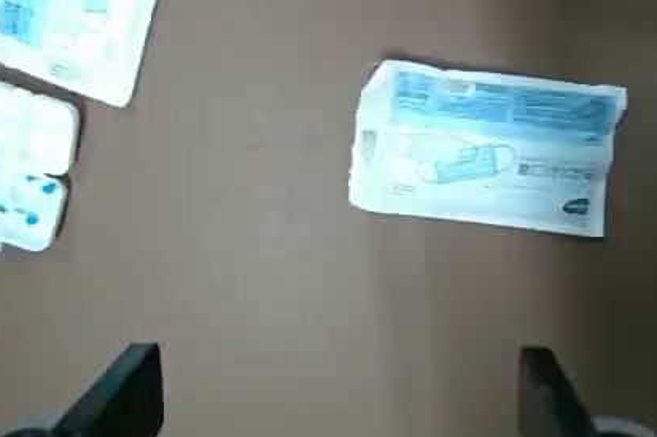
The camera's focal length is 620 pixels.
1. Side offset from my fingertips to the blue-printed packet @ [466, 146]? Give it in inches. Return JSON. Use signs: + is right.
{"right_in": 3.3}
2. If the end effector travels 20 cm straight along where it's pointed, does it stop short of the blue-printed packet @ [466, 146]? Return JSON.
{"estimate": true}
